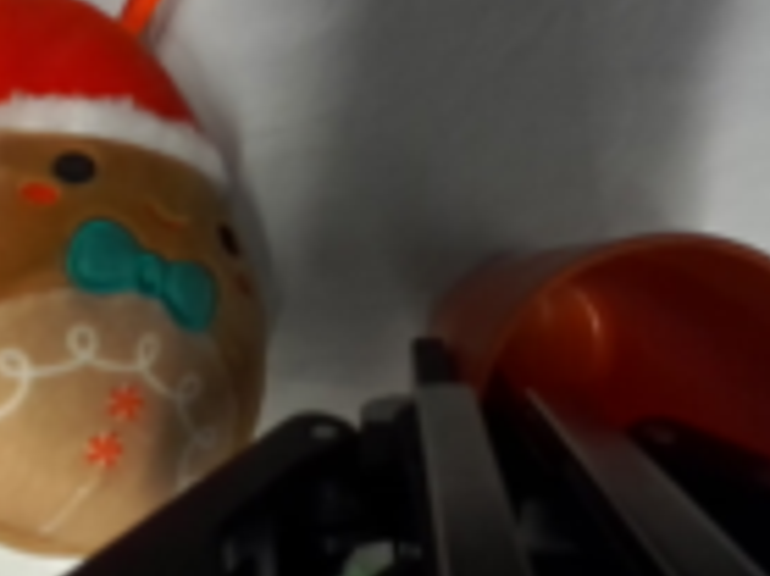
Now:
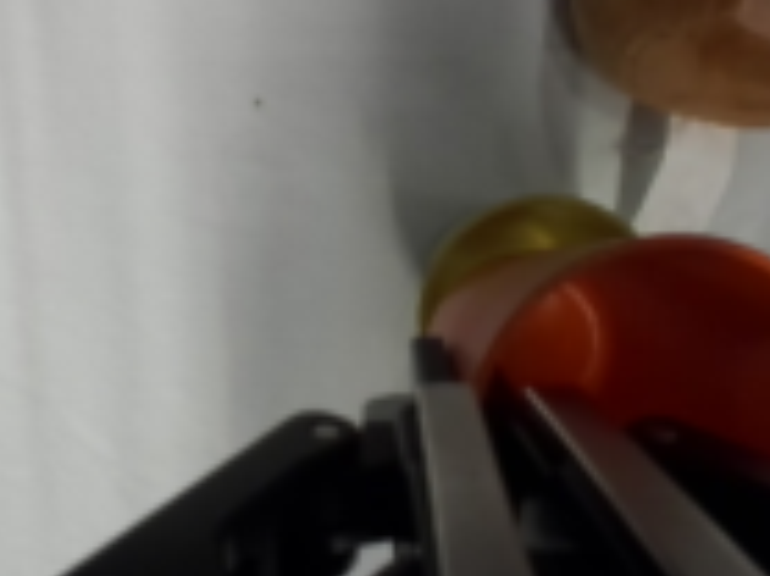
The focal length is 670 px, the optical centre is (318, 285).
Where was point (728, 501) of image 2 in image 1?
on the gripper
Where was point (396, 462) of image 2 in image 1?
on the gripper
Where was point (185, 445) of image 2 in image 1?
out of view
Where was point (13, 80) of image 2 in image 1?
out of view
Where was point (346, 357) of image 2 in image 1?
out of view
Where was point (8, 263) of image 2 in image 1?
out of view
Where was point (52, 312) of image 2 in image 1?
out of view
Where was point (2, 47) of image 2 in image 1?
out of view
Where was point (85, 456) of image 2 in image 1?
out of view
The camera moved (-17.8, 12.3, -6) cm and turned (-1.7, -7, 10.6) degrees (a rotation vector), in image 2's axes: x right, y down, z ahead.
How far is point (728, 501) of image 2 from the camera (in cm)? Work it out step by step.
Same point in image 1: it moves with the camera, so can't triangulate
Estimated depth ≈ 10.0 cm
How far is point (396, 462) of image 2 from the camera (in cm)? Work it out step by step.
Same point in image 1: it moves with the camera, so can't triangulate
Estimated depth ≈ 11.4 cm
